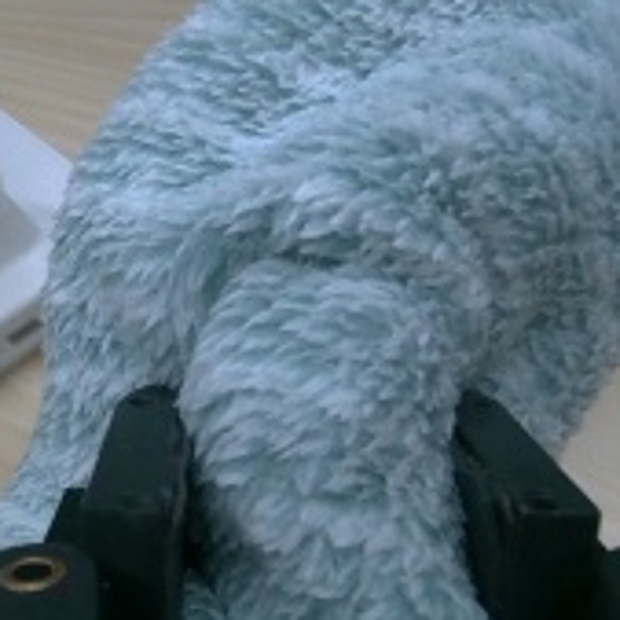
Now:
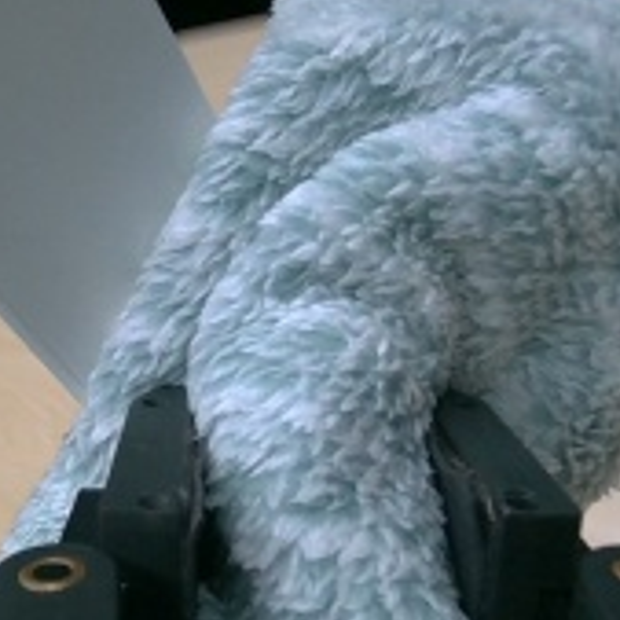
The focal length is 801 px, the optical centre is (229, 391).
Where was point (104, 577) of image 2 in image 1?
on the gripper
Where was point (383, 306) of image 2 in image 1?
moved
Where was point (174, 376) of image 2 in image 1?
moved
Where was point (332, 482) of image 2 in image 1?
moved
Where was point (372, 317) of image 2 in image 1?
moved
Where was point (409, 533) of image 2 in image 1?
moved
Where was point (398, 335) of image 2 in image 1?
moved
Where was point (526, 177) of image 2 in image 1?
moved
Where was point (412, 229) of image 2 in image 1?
moved
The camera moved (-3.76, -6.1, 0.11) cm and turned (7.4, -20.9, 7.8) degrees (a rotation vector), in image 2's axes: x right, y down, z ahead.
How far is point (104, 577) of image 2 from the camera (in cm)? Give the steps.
Match in image 1: it moves with the camera, so can't triangulate
Depth by eye ≈ 6.7 cm
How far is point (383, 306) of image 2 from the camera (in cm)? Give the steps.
Match in image 1: it moved, so can't triangulate
Depth by eye ≈ 8.5 cm
